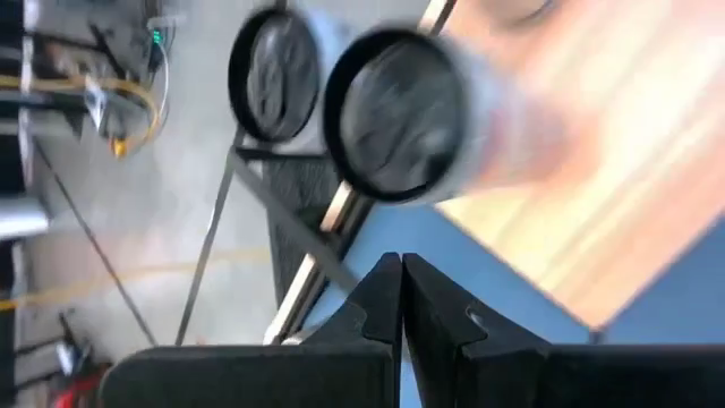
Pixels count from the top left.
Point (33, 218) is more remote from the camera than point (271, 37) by 3.5 meters.
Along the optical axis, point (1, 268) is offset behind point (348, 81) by 3.8 meters.
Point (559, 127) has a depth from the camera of 0.2 meters.
